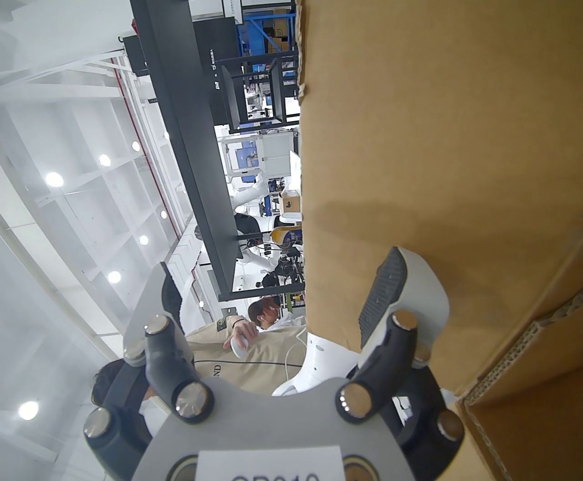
farther from lens, the point at <64, 150> or the point at <164, 233>: The point at <164, 233>
the point at <163, 27> depth: 0.4 metres
farther from viewpoint the point at <142, 166> vs the point at <61, 180>: The point at <142, 166>
estimated depth of the point at <125, 309>: 4.2 metres
